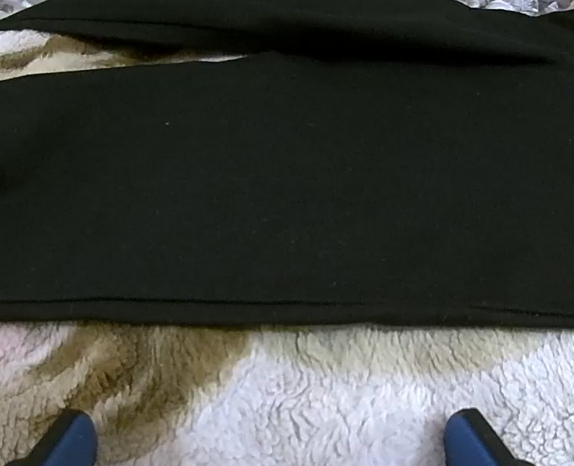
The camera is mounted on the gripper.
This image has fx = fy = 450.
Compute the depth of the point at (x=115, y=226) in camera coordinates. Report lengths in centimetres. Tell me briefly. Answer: 14.5 cm.
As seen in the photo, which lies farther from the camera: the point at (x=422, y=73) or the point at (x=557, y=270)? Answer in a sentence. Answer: The point at (x=422, y=73) is more distant.
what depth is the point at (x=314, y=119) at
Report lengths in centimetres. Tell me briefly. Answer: Approximately 19.6 cm.
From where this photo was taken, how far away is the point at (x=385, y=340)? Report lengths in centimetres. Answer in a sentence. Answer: The depth is 12.3 cm.
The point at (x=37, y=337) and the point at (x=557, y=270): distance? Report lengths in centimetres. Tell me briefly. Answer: Somewhere around 17.6 cm.
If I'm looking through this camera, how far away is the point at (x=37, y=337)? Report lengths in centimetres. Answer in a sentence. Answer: The camera is 12.2 cm from the point at (x=37, y=337).
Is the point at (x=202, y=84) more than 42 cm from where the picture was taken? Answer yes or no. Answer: no
